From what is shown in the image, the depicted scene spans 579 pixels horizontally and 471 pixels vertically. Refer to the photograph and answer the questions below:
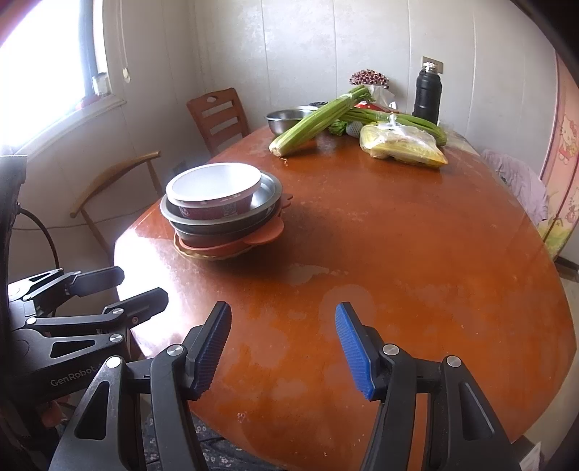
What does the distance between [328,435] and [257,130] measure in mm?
774

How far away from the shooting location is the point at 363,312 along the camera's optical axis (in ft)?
0.668

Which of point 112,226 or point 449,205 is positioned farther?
point 112,226

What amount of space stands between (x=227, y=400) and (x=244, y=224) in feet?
0.532

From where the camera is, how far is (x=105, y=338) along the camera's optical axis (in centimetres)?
7.5

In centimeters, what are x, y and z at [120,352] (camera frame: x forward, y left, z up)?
(7.7, 7.9, -5.0)

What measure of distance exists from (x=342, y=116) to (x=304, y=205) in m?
0.389

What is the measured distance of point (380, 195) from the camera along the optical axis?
1.135 ft

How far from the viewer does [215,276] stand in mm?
249

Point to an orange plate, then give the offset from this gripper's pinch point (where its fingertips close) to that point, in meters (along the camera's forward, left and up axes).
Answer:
[268,234], offset (0.085, 0.018, 0.050)

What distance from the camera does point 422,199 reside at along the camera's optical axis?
0.336 m

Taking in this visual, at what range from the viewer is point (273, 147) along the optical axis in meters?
0.461

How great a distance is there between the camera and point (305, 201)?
345 millimetres

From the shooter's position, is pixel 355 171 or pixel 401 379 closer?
pixel 401 379

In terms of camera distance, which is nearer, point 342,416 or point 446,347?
point 342,416

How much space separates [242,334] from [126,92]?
118.1 centimetres

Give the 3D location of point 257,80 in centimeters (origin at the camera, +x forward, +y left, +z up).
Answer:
(104.6, 16.5, 98.9)

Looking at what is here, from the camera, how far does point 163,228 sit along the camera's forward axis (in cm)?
32.4
